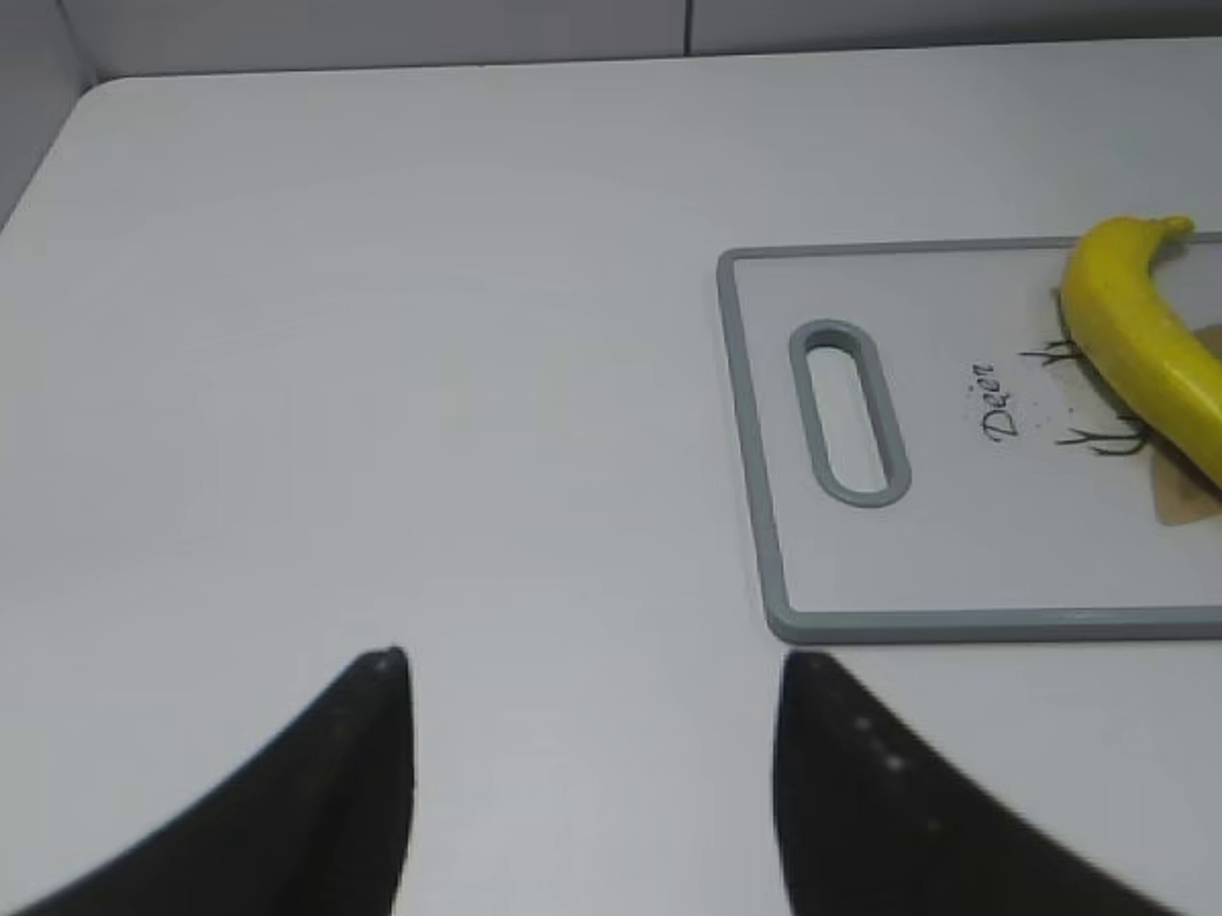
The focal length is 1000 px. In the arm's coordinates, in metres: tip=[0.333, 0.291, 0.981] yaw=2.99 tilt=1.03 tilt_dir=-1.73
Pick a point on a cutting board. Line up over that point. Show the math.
Cutting board: pixel (984, 511)
Where the gripper would land: below the image
Error right in the image: about 0.164 m
Error up in the image: about 0.187 m
Image right, in the arm's axes = (cos(yaw), sin(yaw)) = (cos(2.99), sin(2.99)) = (-0.989, 0.151)
Image up, in the arm's axes = (-sin(yaw), cos(yaw)) = (-0.151, -0.989)
Move = error right * image right + error up * image up = 0.164 * (-0.989, 0.151) + 0.187 * (-0.151, -0.989) = (-0.190, -0.160) m
Goal = tip + move = (0.333, 0.291) + (-0.190, -0.160) = (0.143, 0.131) m
Distance to move = sqrt((-0.190)^2 + (-0.160)^2) = 0.248 m
Lined up before the move (within 0.02 m)? 0.248 >= 0.02, so no
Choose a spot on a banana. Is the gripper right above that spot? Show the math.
Banana: pixel (1125, 327)
Where the gripper would land: below the image
Error right in the image: about 0.230 m
Error up in the image: about 0.262 m
Image right, in the arm's axes = (cos(yaw), sin(yaw)) = (cos(2.99), sin(2.99)) = (-0.989, 0.151)
Image up, in the arm's axes = (-sin(yaw), cos(yaw)) = (-0.151, -0.989)
Move = error right * image right + error up * image up = 0.230 * (-0.989, 0.151) + 0.262 * (-0.151, -0.989) = (-0.267, -0.224) m
Goal = tip + move = (0.333, 0.291) + (-0.267, -0.224) = (0.066, 0.067) m
Distance to move = sqrt((-0.267)^2 + (-0.224)^2) = 0.349 m
Lined up (within 0.02 m)? 0.349 >= 0.02, so no
